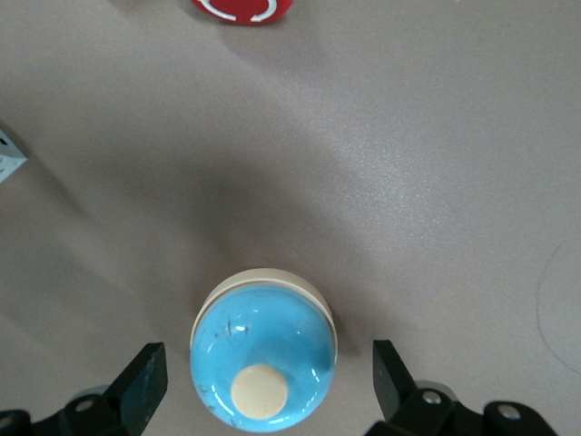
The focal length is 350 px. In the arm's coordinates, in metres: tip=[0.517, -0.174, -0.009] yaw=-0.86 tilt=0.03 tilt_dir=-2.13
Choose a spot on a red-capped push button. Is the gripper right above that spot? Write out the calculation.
Red-capped push button: at (241, 15)
Where the gripper would land: (269, 347)
Error right in the image ≈ -0.008 m
Error up in the image ≈ 0.140 m
Image right, in the arm's axes = (cos(yaw), sin(yaw)) = (cos(-0.86), sin(-0.86)) = (0.652, -0.758)
Image up, in the arm's axes = (-sin(yaw), cos(yaw)) = (0.758, 0.652)
Move = error right * image right + error up * image up = -0.008 * (0.652, -0.758) + 0.140 * (0.758, 0.652) = (0.101, 0.097) m
Target = tip + move = (0.517, -0.174) + (0.101, 0.097) = (0.618, -0.077) m
Distance to move = sqrt(0.101^2 + 0.097^2) = 0.140 m
Lined up (within 0.02 m)? 0.140 >= 0.02, so no
